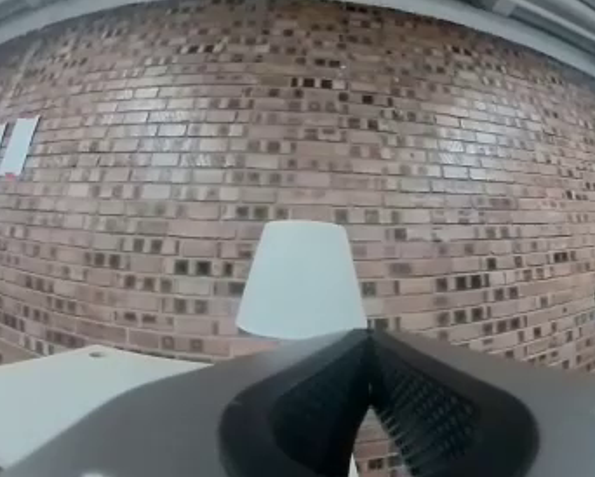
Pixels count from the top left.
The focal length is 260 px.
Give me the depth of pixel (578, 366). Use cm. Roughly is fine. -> Looks like 71 centimetres.
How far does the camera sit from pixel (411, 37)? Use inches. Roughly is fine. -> Approximately 38 inches.
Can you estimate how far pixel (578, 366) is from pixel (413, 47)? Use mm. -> approx 1727 millimetres
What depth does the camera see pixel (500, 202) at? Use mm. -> Close to 841 millimetres.
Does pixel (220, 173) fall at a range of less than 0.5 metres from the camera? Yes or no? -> no
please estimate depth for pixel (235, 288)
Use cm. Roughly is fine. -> Maybe 85 centimetres.
